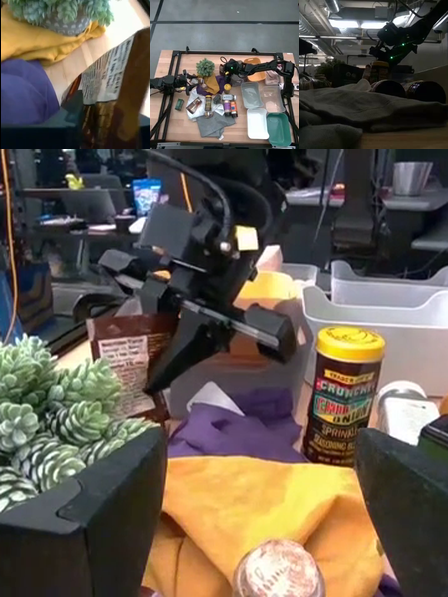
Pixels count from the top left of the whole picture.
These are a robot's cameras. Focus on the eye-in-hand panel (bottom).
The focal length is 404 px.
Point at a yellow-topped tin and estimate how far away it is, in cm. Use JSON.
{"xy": [341, 393], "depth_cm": 29.5}
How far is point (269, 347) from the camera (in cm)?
31.4
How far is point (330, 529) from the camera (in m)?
0.231
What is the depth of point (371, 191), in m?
0.599
